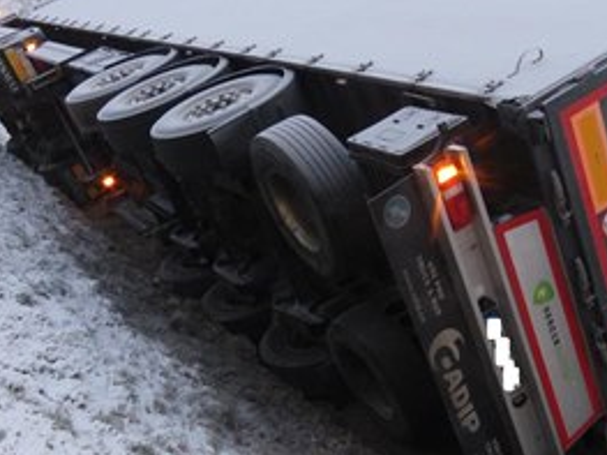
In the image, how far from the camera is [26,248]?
652cm

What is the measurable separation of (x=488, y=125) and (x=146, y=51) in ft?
12.3

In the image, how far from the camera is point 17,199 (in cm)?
784

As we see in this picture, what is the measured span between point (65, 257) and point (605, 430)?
14.4ft

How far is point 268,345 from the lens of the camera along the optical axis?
4.92 m

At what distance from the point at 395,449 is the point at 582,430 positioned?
1.21m

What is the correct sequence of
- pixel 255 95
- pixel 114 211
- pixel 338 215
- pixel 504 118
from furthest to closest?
pixel 114 211, pixel 255 95, pixel 338 215, pixel 504 118

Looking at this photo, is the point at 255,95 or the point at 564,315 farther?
the point at 255,95

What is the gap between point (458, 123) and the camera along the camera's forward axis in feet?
10.3

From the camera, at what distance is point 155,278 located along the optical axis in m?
6.25

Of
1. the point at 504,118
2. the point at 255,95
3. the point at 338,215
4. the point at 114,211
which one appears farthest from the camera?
the point at 114,211

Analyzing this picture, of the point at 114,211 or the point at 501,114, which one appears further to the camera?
the point at 114,211

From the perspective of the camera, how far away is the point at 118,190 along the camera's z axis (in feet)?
23.6

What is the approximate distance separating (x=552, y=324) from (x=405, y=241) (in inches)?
25.1

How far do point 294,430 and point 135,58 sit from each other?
2.94 meters

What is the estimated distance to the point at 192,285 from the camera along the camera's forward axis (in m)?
5.88

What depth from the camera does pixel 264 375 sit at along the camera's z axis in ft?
17.0

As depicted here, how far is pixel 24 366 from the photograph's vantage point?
462 centimetres

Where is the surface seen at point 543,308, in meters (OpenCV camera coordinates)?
(0.89, 0.30, 3.17)

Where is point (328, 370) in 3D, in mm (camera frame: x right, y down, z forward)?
(138, 726, 4536)

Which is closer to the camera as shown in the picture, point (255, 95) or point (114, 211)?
point (255, 95)

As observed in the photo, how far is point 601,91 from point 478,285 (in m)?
0.82

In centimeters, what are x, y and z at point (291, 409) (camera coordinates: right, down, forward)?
(-5, 97, 481)
